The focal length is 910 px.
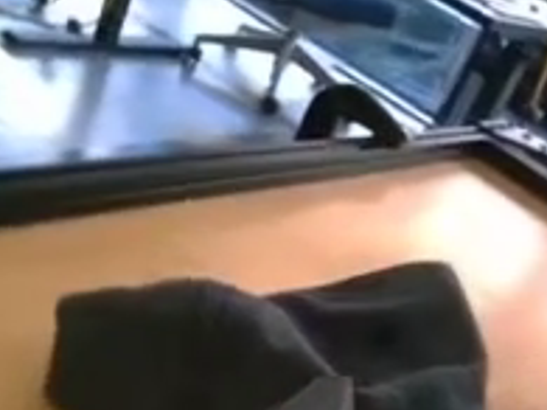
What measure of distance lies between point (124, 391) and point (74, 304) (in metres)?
0.034

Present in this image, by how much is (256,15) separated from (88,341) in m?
3.554

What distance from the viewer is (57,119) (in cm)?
276.2

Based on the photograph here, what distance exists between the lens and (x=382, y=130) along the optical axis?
2.241ft

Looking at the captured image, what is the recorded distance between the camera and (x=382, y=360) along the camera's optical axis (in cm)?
35.5

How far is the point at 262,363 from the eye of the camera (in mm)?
305

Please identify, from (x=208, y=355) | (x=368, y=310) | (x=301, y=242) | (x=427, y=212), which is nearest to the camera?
(x=208, y=355)

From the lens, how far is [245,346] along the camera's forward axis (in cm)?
30.7

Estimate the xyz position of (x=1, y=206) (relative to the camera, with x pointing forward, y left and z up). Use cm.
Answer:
(42.2, 12.0, -0.1)

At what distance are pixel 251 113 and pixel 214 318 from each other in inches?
123.07

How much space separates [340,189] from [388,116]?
95 millimetres

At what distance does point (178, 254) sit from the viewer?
0.450 m

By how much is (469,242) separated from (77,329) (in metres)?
0.357

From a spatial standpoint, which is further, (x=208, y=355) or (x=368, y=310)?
(x=368, y=310)

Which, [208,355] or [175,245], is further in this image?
[175,245]

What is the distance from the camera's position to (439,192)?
0.685 meters

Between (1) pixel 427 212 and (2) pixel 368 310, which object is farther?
(1) pixel 427 212

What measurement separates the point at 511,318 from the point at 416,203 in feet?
0.449

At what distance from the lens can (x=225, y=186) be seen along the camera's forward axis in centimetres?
53.8

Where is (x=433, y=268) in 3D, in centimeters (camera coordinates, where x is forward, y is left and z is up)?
(39.6, -7.1, -2.8)

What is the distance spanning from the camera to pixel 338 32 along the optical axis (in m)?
3.699

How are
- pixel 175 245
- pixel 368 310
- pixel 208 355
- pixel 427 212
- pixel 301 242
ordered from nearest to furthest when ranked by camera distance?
1. pixel 208 355
2. pixel 368 310
3. pixel 175 245
4. pixel 301 242
5. pixel 427 212

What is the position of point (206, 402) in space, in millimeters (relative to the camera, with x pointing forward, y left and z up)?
(307, 22, -67)
